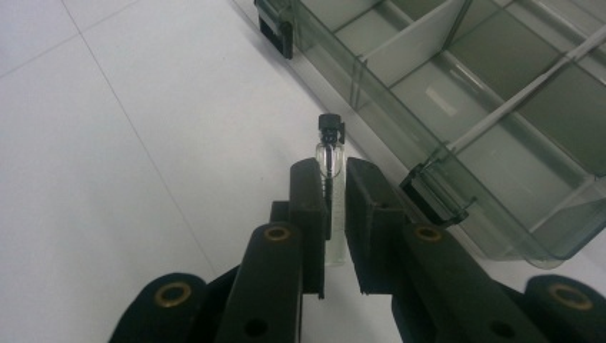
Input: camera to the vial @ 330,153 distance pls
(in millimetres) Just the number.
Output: 93
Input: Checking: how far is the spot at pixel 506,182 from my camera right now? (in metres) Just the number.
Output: 0.144
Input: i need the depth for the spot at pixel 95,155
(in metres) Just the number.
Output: 0.168
